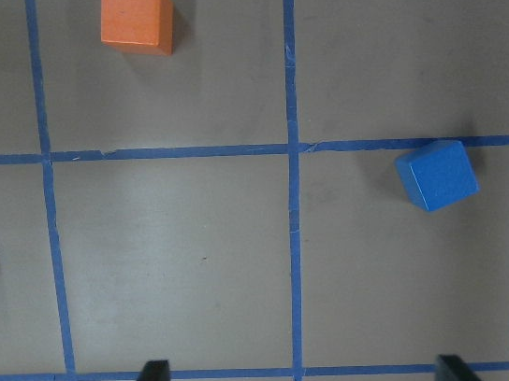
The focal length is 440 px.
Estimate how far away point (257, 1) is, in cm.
40.6
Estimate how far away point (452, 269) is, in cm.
44.7
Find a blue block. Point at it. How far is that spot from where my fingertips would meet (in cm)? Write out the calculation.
Where the fingertips would meet: pixel (299, 367), depth ≈ 16.0 cm
Blue block: pixel (437, 176), depth ≈ 37.8 cm
Ahead = object depth - fingertip depth = 37.8 - 16.0 = 21.8 cm
Right of the fingertips ≈ 13.6 cm
Down from the fingertips ≈ -8.8 cm
Straight-line distance = √(ahead² + right² + down²) = √(21.8² + 13.6² + (-8.8)²) = 27.2 cm
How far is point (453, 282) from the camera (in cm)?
44.9
